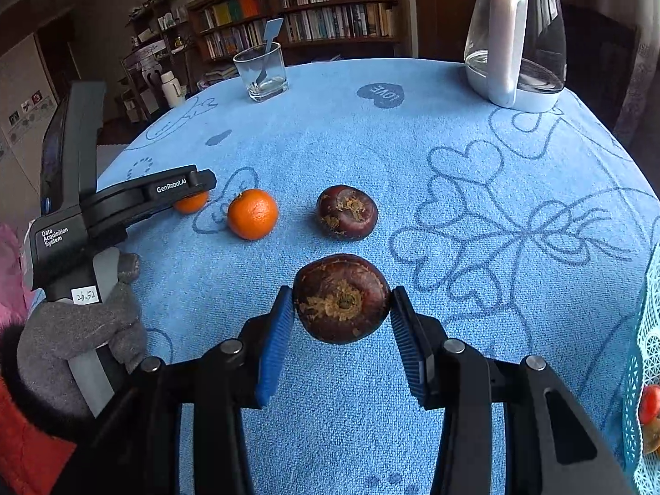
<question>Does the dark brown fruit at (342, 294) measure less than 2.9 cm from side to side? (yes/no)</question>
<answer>no</answer>
